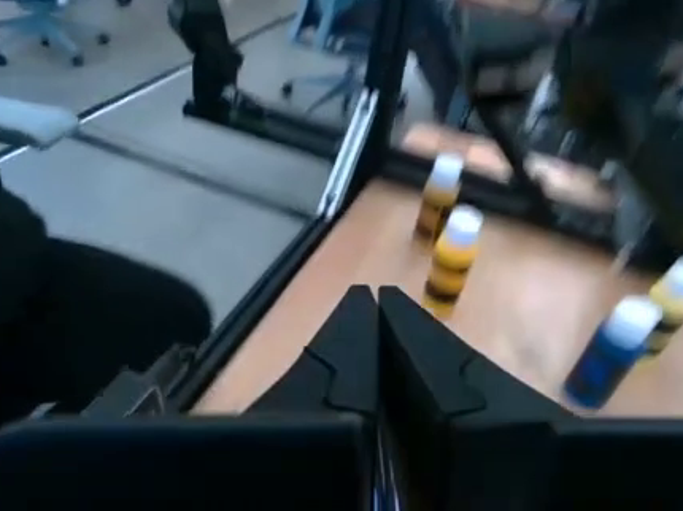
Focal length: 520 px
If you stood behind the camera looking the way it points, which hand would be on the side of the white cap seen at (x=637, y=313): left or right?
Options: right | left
right
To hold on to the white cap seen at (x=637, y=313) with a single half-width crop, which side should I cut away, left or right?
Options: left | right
left
